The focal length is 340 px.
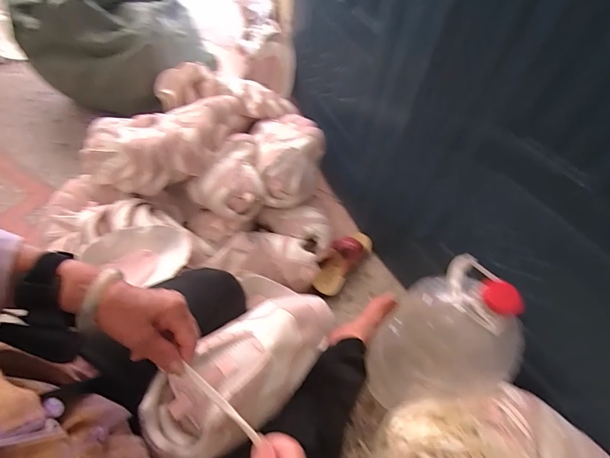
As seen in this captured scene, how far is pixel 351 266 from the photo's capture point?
0.952m

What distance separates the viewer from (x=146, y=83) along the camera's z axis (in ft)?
3.470

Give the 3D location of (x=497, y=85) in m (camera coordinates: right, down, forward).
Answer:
(0.271, -0.202, 0.501)

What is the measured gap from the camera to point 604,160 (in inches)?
17.99

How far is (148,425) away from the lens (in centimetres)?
36.4

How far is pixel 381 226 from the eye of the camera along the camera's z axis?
94.8 centimetres

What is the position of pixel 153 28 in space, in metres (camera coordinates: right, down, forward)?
(-0.440, -0.579, 0.970)

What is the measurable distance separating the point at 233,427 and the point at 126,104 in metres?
1.108

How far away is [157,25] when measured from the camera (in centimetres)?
98.5

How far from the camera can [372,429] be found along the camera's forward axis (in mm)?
737

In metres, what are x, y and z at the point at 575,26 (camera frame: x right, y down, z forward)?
(0.318, -0.238, 0.423)

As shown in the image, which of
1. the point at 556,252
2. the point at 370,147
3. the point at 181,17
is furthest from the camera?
the point at 181,17

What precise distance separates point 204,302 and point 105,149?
0.557m

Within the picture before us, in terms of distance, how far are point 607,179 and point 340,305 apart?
590 millimetres

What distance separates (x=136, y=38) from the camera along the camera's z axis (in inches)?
37.97

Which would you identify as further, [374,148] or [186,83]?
[186,83]

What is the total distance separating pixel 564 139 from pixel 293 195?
53.1cm

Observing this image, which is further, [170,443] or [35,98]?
[35,98]

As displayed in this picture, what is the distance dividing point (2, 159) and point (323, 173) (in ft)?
3.426

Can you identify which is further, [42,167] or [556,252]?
[42,167]

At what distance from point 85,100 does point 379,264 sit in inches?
44.03

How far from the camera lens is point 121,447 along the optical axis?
28.9 cm

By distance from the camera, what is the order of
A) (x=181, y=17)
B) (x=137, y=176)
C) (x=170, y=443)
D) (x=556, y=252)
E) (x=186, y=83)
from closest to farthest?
(x=170, y=443), (x=556, y=252), (x=137, y=176), (x=186, y=83), (x=181, y=17)
